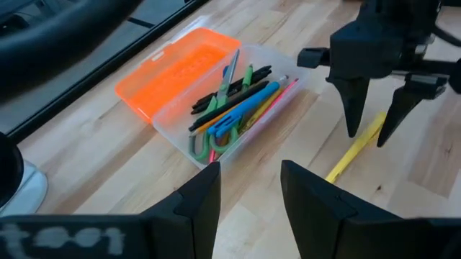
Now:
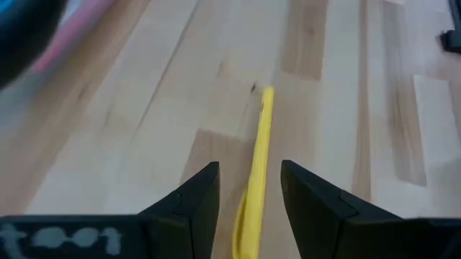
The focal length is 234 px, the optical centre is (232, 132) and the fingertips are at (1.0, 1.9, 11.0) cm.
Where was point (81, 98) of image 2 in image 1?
[259, 163]
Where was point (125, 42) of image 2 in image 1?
[290, 131]
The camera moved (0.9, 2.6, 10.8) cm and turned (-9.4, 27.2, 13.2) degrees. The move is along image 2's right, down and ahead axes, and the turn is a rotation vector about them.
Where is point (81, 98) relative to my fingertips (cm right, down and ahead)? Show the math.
Same point in image 1: (259, 163)
Lens distortion: small
Without the rotation = (259, 163) rotated by (9.4, -27.2, -13.2) degrees = (147, 131)
Parallax in x = 147 - 81 = 66 px
Pixels from centre = 147 - 232 = -85 px
Depth = (focal length × move right - pixels from centre × move ahead) / parallax = (234 × 0.9 - (-85) × 10.8) / 66 = (210.6 - (-918)) / 66 = 1128.6 / 66 = 17.1 cm
Right of the camera ≈ -11.2 cm
Down from the camera ≈ -2.5 cm
Offset = (right, down, depth) - fingertips = (-11.2, -2.5, 17.1) - (1.0, 1.9, 11.0) = (-12.2, -4.4, 6.1) cm
If I closed now, would that point be between the fingertips? no
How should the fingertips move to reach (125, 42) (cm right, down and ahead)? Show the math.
Same point in image 1: (290, 131)
Lens distortion: small
Without the rotation = (290, 131) rotated by (9.4, -27.2, -13.2) degrees = (171, 91)
Parallax in y = 91 - 42 = 49 px
Pixels from centre = 91 - 132 = -41 px
Depth = (focal length × move down - pixels from centre × move ahead) / parallax = (234 × 2.6 - (-41) × 10.8) / 49 = (608.4 - (-442.8)) / 49 = 1051.2 / 49 = 21.5 cm
Right of the camera = (x - centre x) × depth / focal length = (125 - 232) × 21.5 / 234 = -9.8 cm
Down from the camera = (y - centre y) × depth / focal length = (42 - 132) × 21.5 / 234 = -8.3 cm
Offset = (right, down, depth) - fingertips = (-9.8, -8.3, 21.5) - (1.0, 1.9, 11.0) = (-10.8, -10.2, 10.5) cm
If I closed now, would that point be between the fingertips? no
